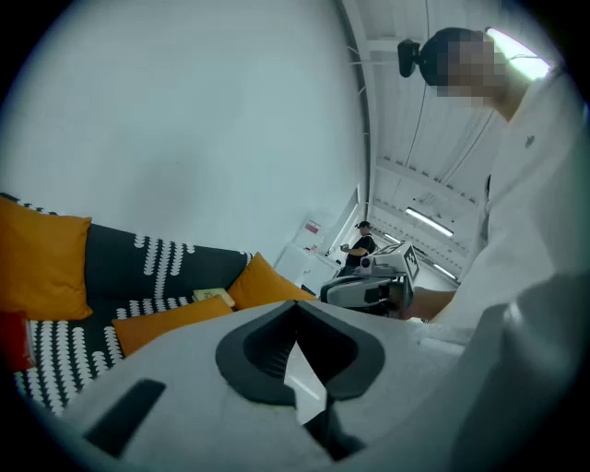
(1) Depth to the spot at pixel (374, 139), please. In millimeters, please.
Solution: approximately 1664 mm
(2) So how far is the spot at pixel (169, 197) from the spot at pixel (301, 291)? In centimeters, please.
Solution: approximately 84.5 cm
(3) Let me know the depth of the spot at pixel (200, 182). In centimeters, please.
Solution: approximately 58.1 cm
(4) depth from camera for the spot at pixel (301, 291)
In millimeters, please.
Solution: approximately 789 mm
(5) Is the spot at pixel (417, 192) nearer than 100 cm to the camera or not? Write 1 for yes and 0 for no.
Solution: 0
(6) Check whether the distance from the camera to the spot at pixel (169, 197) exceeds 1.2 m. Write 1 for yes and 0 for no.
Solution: 0
